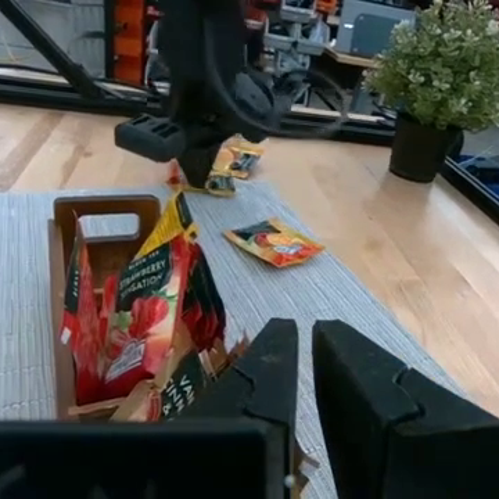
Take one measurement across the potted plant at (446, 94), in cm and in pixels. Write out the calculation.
Physical size ≈ 15.7 cm
Endpoints: (395, 28), (475, 131)
Apparent size = √((475 - 395)² + (131 - 28)²) = 130 px
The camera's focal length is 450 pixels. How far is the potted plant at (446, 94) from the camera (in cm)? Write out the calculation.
Distance from the camera = focal length × physical size / apparent size = 450 × 15.7 / 130 = 54.3 cm
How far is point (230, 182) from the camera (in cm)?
50.2
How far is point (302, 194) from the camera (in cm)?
52.0
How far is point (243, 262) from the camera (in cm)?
38.3
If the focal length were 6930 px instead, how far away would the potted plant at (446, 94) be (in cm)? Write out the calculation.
Distance from the camera = focal length × physical size / apparent size = 6930 × 15.7 / 130 = 836.9 cm
